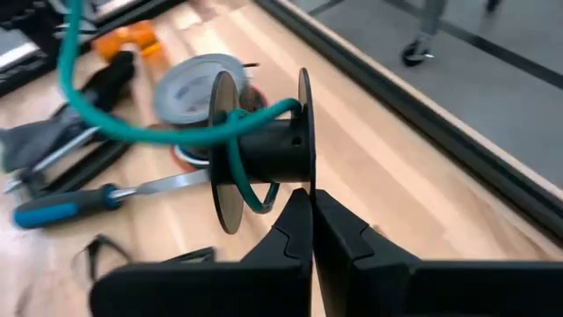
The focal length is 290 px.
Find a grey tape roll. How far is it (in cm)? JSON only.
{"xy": [182, 92], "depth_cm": 33.6}
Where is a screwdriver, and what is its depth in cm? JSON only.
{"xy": [54, 210], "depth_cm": 31.8}
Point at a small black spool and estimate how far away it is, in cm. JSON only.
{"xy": [278, 157], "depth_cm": 11.7}
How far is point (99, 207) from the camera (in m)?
0.315
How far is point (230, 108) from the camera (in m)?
0.131
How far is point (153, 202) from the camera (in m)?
0.329
